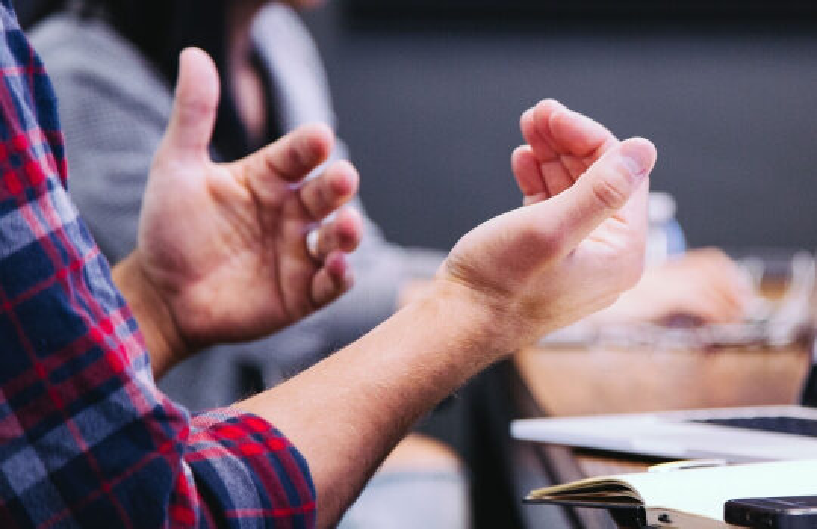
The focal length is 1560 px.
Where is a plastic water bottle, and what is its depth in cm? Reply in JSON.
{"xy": [663, 230], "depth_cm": 184.2}
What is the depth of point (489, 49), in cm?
245.4
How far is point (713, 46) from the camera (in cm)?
246.1
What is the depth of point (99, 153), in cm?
152.9
